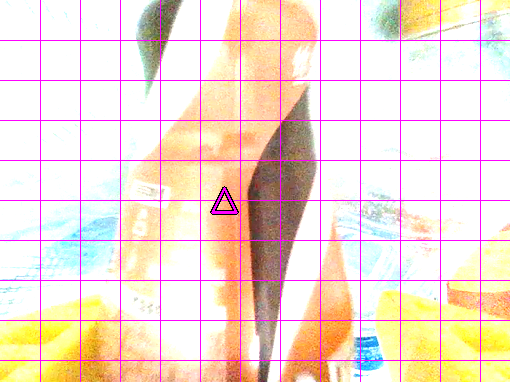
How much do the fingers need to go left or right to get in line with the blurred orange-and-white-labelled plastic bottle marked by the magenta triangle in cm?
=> 0.6 cm to the left
